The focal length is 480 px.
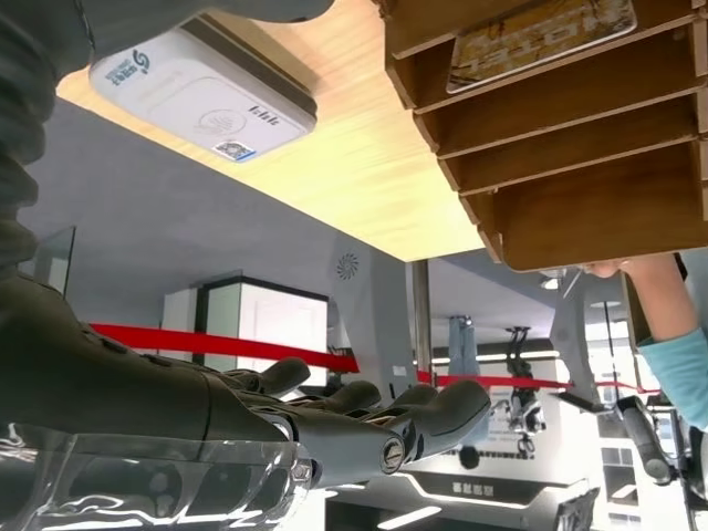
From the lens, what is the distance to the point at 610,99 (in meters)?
0.184

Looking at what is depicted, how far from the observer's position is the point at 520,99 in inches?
8.15

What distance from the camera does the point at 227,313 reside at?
150.37 inches

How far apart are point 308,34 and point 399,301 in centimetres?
138.2

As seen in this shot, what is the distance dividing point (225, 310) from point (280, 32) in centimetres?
372.6

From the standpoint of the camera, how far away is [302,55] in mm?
302

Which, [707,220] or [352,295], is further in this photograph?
[352,295]

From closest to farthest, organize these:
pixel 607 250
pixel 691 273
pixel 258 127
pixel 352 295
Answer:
pixel 607 250 → pixel 258 127 → pixel 691 273 → pixel 352 295

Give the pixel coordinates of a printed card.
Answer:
[539,38]

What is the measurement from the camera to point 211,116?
1.017ft

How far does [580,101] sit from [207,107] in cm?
21.7

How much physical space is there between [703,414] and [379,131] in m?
0.758

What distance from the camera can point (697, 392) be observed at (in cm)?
75.9

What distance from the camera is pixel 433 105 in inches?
7.84

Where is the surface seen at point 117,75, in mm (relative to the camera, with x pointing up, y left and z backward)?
(108, 134, -272)

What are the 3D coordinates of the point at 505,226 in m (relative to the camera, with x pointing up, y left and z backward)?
(0.023, -0.087, -0.273)

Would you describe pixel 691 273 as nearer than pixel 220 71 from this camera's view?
No

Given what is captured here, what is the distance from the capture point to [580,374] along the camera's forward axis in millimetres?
3367
